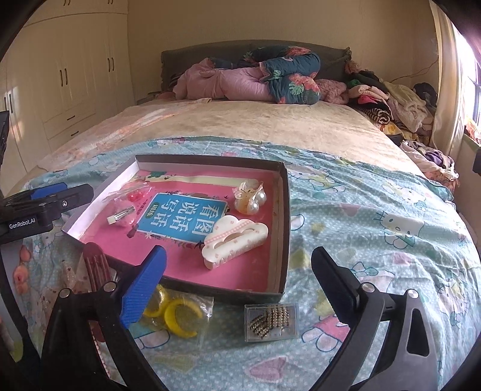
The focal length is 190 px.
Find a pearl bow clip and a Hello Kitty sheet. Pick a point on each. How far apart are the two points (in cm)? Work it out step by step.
Pearl bow clip: at (249, 196), depth ≈ 24.0 cm
Hello Kitty sheet: at (375, 225), depth ≈ 21.2 cm
Gap in the image plane ≈ 19.0 cm
Depth gap = 24.0 - 21.2 = 2.8 cm
Straight-line distance = sqrt(gap in the image plane^2 + depth gap^2) = sqrt(19.0^2 + 2.8^2) = 19.2 cm
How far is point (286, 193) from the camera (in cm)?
24.1
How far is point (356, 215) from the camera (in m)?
0.229
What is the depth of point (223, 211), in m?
0.256
